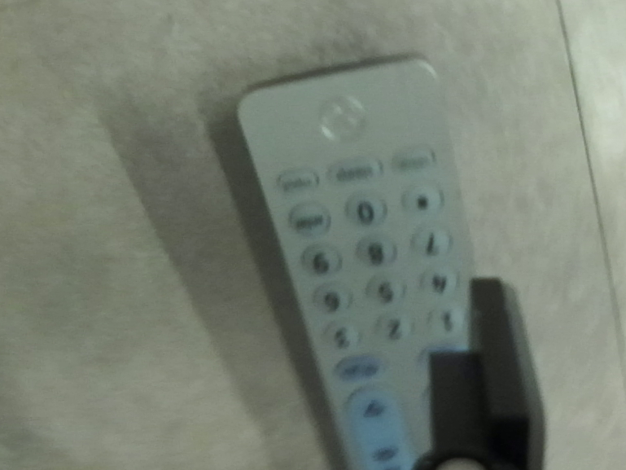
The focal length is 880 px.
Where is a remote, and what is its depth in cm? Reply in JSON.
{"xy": [344, 126], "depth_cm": 20.8}
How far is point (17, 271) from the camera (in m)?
0.257
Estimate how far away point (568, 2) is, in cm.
22.2
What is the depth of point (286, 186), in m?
0.214
